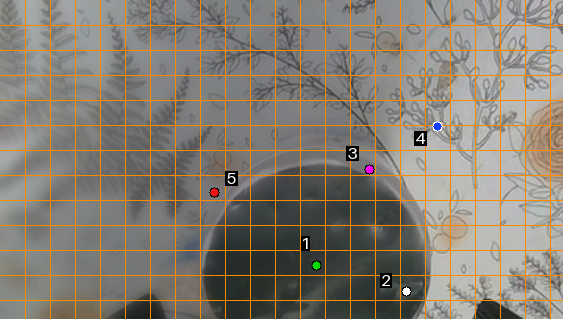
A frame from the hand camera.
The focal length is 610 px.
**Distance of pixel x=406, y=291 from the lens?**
5.6 in.

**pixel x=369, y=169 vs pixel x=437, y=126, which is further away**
Pixel x=437, y=126.

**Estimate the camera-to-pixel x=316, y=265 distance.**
5.7 in.

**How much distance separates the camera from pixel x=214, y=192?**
11.8 in.

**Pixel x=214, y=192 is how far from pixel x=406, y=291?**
6.7 in.

